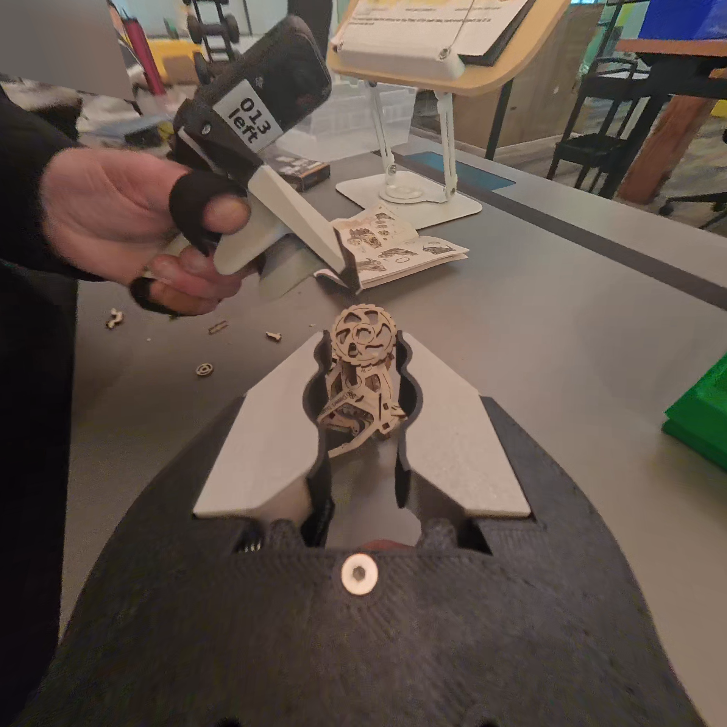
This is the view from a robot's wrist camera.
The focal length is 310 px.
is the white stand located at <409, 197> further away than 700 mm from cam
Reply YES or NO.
NO.
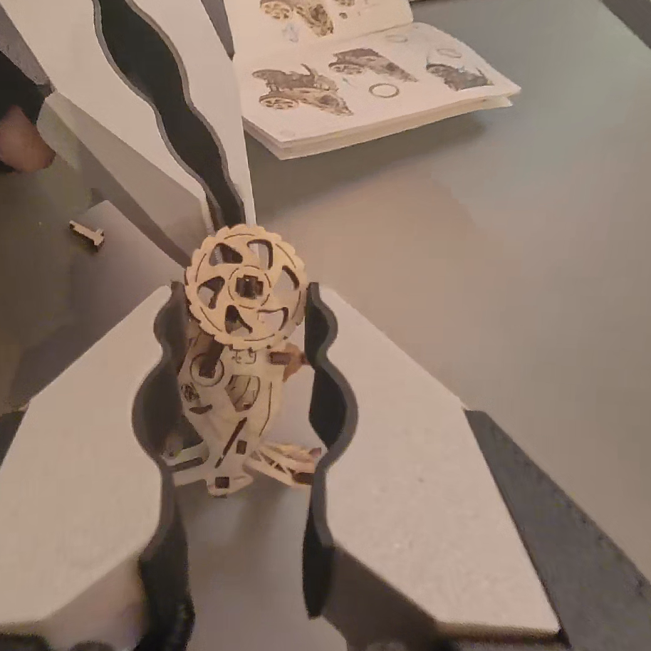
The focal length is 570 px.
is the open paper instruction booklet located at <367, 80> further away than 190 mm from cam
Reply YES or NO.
YES.
